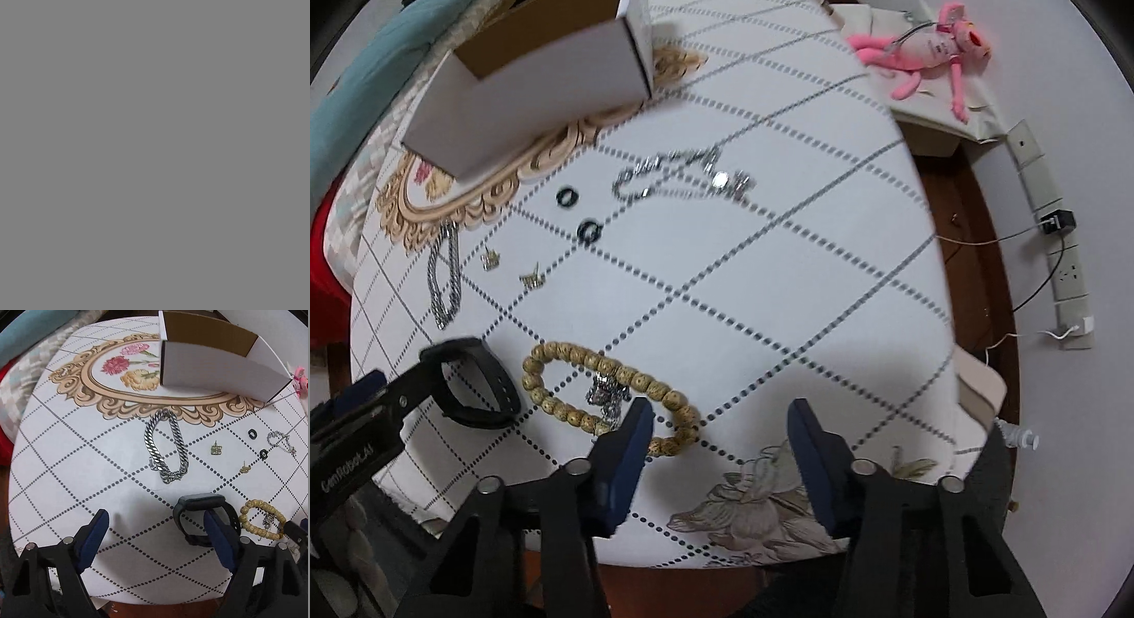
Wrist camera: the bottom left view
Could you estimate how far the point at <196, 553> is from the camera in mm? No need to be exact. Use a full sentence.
The distance from the camera to the point at <196, 553> comes out to 128 mm.

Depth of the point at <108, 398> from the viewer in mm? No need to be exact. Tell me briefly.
The depth of the point at <108, 398> is 164 mm.

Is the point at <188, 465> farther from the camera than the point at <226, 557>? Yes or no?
yes

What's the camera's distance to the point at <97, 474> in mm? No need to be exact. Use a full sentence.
Looking through the camera, the point at <97, 474> is about 145 mm away.

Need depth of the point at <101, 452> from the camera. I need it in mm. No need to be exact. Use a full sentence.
The photo places the point at <101, 452> at a depth of 150 mm.

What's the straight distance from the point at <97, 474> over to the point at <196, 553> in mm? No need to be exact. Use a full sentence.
distance from the point at <97, 474> to the point at <196, 553> is roughly 135 mm

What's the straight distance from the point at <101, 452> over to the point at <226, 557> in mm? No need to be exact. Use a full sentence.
The actual distance between the point at <101, 452> and the point at <226, 557> is close to 147 mm.

